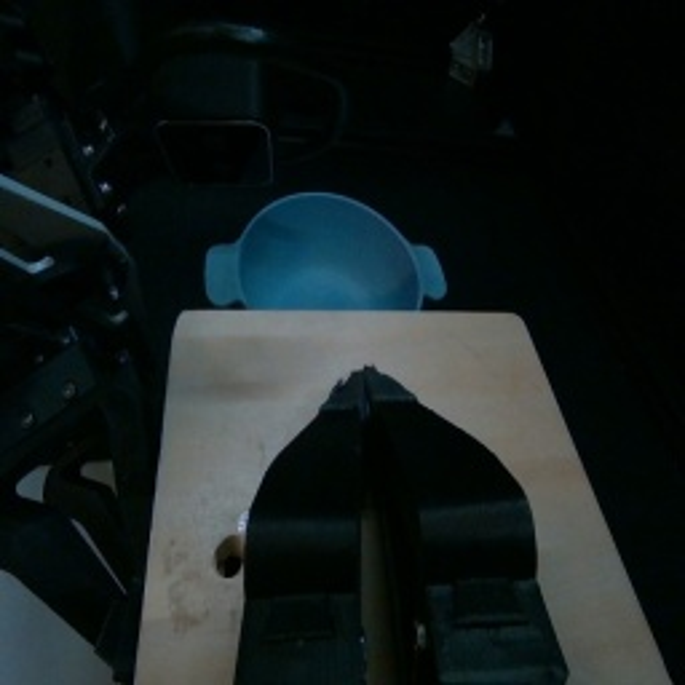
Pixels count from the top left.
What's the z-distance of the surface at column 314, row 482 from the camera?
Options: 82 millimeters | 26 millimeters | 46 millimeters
82 millimeters
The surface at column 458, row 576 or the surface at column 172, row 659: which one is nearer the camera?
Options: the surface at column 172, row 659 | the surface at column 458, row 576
the surface at column 458, row 576
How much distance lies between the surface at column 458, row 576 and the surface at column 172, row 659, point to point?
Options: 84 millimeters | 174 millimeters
84 millimeters
